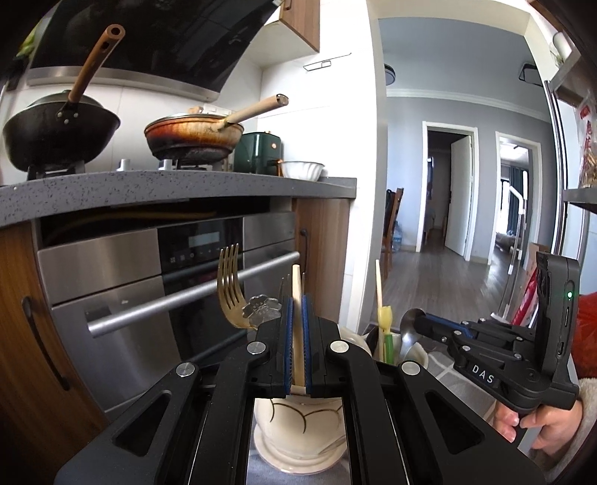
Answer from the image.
How far off is the spot at pixel (256,98) from the cream ceramic holder seen at (296,428)? (in cm) Roughly is fine. Answer: 141cm
Could you check if the spot at pixel (337,186) is closer to the camera than 37cm? Write 1 for yes and 0 for no. Answer: 0
In this picture, how far from the camera is the gold fork seen at (228,287)? (in cm) Roughly is fine. Answer: 15cm
What distance separates the cream ceramic holder seen at (296,428) from the camera? (in cm) Roughly is fine. Answer: 12cm
From the camera, how far is the open hallway seen at (440,280)? (in cm) Roughly is fine. Answer: 204cm
Could you work out the distance between the gold fork seen at (228,287) and the flower-ended spoon seen at (261,307)? (in cm) Roughly is fine. Answer: 3cm
I need to know which of the flower-ended spoon seen at (261,307) and the steel spoon seen at (408,331) is farther from the camera. Answer: the steel spoon
Tell me whether the spot at pixel (422,109) is closer to the camera than the spot at pixel (214,318). Write 1 for yes and 0 for no. Answer: 0
